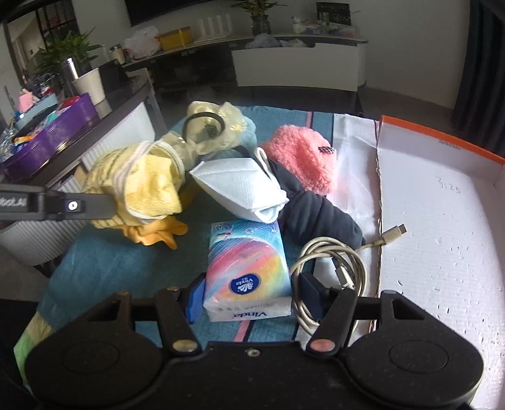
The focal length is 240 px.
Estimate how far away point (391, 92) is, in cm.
119.7
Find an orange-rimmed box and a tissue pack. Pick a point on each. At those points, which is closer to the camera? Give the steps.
Orange-rimmed box: at (442, 252), depth ≈ 17.0 cm
Tissue pack: at (246, 271), depth ≈ 11.8 cm
Comparison: 11.8 < 17.0
Answer: tissue pack
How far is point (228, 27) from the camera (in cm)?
112.2
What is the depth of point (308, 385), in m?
0.042
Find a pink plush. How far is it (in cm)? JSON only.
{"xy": [303, 158], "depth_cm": 21.2}
